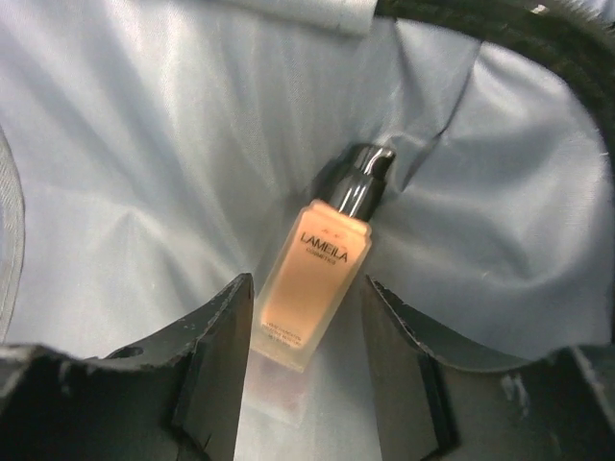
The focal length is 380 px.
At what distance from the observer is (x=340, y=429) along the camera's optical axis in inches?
6.59

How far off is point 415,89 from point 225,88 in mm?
76

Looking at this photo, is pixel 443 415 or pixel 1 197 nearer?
pixel 443 415

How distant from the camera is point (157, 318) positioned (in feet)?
0.609

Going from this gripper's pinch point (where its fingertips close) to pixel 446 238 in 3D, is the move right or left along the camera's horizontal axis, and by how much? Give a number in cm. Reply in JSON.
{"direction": "right", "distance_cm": 5.4}

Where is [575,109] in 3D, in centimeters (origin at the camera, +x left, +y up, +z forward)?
(-8.5, 4.1, 12.0)

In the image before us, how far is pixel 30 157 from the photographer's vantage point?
17.6cm

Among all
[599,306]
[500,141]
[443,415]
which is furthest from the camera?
[500,141]

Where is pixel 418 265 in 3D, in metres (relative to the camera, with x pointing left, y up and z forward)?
(-0.043, -0.013, 0.153)

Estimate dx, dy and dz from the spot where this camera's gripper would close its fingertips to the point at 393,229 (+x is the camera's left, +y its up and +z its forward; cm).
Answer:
(-3.6, 2.2, 0.8)

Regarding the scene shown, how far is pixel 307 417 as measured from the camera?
6.98 inches

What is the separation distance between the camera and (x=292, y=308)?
0.160m

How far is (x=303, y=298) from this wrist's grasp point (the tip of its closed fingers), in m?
0.012

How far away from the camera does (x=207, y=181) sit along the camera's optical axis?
17.2cm

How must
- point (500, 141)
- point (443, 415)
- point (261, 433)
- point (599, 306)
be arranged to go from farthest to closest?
1. point (261, 433)
2. point (500, 141)
3. point (599, 306)
4. point (443, 415)

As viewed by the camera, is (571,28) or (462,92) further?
(462,92)

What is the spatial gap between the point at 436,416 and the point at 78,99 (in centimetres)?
17.8

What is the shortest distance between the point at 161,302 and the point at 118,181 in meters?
0.062

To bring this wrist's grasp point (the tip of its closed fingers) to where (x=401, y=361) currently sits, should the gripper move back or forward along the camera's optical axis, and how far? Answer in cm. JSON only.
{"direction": "back", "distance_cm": 6.4}

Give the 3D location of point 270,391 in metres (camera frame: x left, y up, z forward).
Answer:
(0.020, -0.076, 0.183)

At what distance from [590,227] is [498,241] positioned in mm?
27

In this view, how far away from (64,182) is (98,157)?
25 millimetres

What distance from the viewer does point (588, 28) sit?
0.369 feet

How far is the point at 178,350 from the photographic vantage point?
3.02 inches

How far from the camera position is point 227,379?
0.330 feet

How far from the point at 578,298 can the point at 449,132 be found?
0.072 m
